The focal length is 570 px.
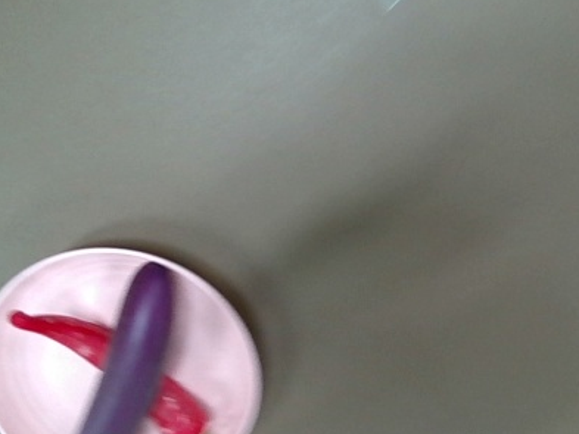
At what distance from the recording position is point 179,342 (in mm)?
425

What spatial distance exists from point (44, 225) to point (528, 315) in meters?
0.355

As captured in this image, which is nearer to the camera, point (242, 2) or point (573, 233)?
point (242, 2)

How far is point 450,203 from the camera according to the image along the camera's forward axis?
1.287ft

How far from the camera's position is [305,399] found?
43.9 centimetres

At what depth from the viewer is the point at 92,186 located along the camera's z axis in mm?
404

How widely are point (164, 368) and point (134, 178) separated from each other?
134mm

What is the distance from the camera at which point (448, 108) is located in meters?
0.376

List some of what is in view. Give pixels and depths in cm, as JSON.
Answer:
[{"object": "plate", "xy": [21, 384], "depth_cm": 43.6}]

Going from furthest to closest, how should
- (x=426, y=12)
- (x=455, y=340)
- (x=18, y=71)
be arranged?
(x=455, y=340) > (x=18, y=71) > (x=426, y=12)

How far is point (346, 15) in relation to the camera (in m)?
0.365

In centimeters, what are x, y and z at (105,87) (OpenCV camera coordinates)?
(-12.0, -8.5, 38.6)

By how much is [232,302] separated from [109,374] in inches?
3.76

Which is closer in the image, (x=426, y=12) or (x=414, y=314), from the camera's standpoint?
(x=426, y=12)

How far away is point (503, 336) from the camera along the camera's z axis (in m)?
0.415

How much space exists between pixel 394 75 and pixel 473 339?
0.662 feet

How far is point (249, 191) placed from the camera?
39.9 cm

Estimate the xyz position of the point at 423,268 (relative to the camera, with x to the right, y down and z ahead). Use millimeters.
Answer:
(97, 37, 405)
